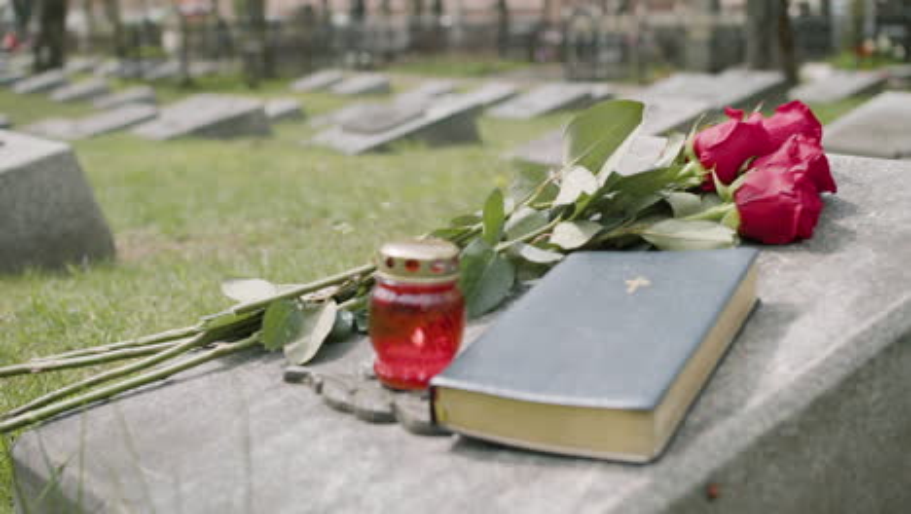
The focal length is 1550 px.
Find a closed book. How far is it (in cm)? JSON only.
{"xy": [602, 355], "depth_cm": 115.7}
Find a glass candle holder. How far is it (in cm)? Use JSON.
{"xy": [415, 312], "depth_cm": 118.5}
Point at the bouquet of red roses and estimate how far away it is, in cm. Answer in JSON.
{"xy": [765, 172], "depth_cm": 137.9}
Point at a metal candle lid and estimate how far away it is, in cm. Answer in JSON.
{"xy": [419, 261], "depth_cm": 116.0}
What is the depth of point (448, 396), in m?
1.159
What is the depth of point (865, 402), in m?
1.244
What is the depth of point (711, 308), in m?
1.199
